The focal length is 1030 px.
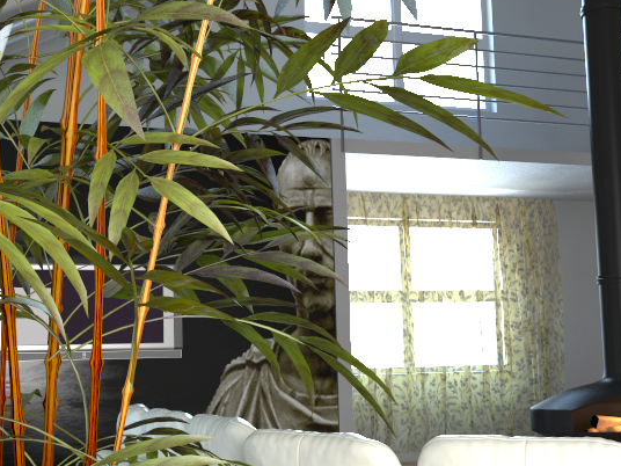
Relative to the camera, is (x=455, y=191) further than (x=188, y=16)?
Yes

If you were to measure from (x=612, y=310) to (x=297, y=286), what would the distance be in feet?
7.88

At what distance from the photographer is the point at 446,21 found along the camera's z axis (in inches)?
409

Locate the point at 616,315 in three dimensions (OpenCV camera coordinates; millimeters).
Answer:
(1759, 476, 5925)

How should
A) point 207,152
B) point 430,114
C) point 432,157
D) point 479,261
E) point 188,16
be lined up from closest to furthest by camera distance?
point 188,16, point 430,114, point 207,152, point 432,157, point 479,261

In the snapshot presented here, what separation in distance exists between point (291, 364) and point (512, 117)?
4251 mm

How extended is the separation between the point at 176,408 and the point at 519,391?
976 centimetres

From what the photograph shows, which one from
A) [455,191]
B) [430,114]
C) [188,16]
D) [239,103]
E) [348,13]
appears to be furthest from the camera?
[455,191]

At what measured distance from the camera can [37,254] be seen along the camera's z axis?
1.59m

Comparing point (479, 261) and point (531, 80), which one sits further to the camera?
point (479, 261)

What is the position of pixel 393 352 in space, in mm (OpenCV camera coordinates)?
(1164, 1686, 14449)

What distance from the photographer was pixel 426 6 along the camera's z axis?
10323mm

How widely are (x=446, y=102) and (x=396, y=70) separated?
367 inches

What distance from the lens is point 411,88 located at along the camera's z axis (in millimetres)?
10142

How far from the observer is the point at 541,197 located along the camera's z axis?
403 inches

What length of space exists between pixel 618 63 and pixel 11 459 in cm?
452

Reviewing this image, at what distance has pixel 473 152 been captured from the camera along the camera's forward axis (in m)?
8.19

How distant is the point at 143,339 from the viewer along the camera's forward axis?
697cm

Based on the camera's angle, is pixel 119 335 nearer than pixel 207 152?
No

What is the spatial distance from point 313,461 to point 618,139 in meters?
4.32

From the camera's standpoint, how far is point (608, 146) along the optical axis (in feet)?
19.8

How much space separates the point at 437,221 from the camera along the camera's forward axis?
1558cm

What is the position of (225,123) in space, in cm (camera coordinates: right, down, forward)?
(-14, -18, 173)
